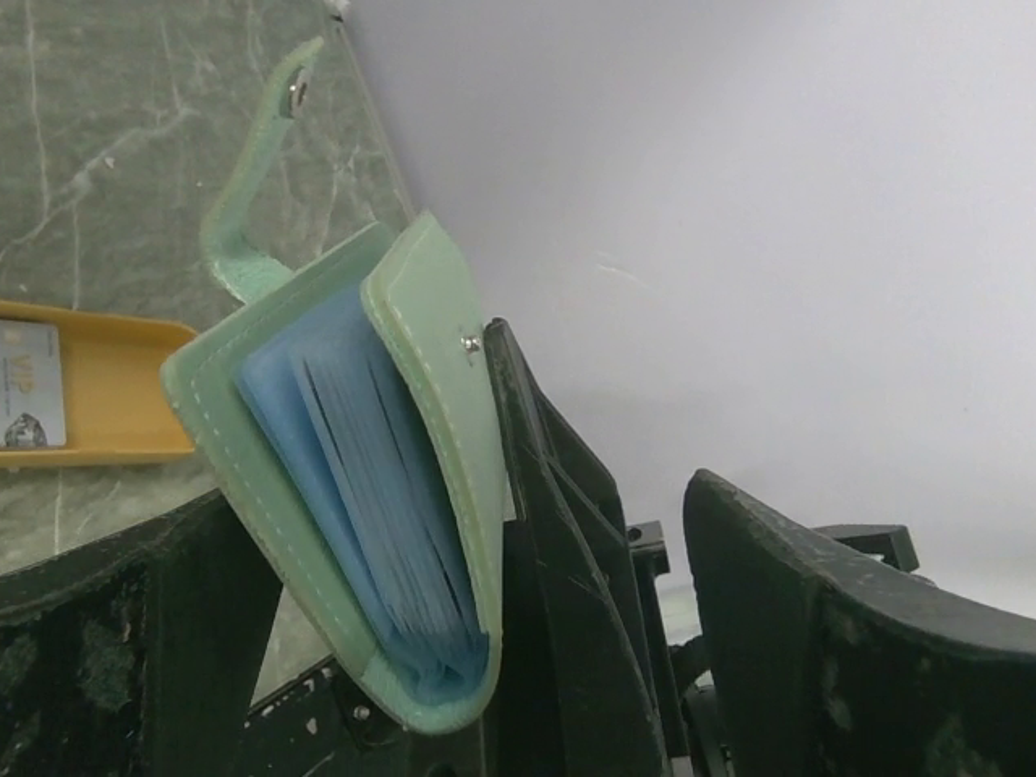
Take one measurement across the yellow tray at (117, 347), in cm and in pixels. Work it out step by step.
True span ~ 10.8 cm
Edge pixels: (45, 466), (49, 309)
Span in pixels = sqrt((49 - 45)**2 + (466 - 309)**2) = 157 px
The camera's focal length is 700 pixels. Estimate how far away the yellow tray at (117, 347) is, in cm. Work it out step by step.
Distance = focal length * true span / span in pixels = 700 * 10.8 / 157 = 48.2 cm
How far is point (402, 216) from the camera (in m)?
0.84
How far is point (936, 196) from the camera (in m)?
0.61
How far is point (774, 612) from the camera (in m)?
0.10
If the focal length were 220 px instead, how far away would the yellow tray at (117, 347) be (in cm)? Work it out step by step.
Distance = focal length * true span / span in pixels = 220 * 10.8 / 157 = 15.1 cm
